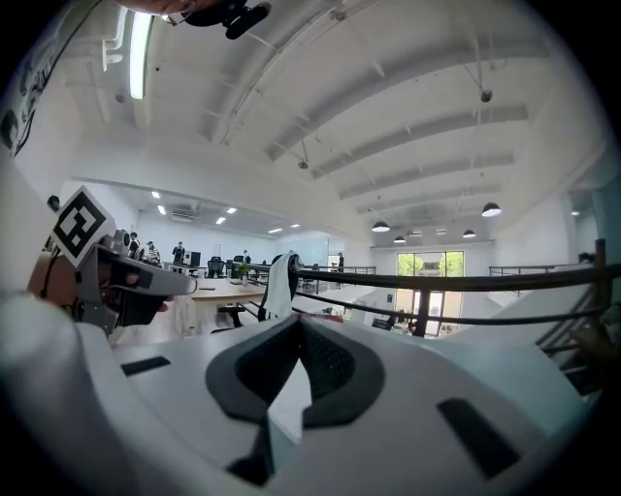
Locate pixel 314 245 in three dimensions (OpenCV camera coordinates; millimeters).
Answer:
(467, -28, 6201)

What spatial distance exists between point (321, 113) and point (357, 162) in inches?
72.37

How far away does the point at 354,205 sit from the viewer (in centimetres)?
597.6

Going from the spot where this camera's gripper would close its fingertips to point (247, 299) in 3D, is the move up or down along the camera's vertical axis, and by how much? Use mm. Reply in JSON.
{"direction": "down", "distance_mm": 468}

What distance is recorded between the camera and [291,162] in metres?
3.548

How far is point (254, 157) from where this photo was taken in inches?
124.02

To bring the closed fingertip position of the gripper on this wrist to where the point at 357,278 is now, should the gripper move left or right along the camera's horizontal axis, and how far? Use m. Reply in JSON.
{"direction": "right", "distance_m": 0.379}

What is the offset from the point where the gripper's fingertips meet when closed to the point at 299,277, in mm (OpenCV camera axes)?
(-26, 175, 941)

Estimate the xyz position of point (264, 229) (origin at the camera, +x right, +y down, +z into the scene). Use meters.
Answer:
(-1.682, -0.733, 6.109)

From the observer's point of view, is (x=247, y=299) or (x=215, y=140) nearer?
(x=247, y=299)

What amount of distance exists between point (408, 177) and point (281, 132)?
3840mm

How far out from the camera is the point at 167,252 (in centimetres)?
451.4

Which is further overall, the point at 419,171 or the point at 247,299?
the point at 419,171

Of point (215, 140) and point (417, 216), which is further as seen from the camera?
point (417, 216)

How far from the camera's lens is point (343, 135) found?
2773 mm

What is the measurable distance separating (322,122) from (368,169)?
2.255 m

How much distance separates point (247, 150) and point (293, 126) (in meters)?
1.302

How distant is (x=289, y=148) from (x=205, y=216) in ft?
14.654

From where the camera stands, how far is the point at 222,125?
201.9 centimetres

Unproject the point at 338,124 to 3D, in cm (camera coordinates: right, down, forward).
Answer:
(71.5, -254.0, 249.0)

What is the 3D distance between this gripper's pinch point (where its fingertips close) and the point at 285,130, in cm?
356.1

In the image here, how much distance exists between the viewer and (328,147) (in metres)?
3.208

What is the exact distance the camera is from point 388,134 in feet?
8.351

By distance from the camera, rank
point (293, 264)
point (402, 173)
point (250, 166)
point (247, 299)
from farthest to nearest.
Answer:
point (402, 173) > point (250, 166) > point (247, 299) > point (293, 264)

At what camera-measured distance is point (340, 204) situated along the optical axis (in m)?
5.513

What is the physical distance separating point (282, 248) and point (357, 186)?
415.3cm

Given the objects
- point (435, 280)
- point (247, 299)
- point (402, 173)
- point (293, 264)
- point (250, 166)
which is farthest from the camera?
point (402, 173)
